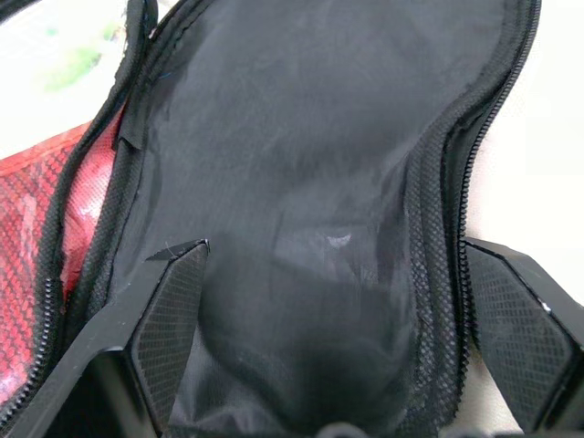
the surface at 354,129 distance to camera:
11.8 cm
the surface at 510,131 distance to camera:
11.7 cm
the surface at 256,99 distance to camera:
13.8 cm
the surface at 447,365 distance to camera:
8.0 cm
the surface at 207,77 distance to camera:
14.9 cm
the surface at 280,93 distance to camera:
13.5 cm
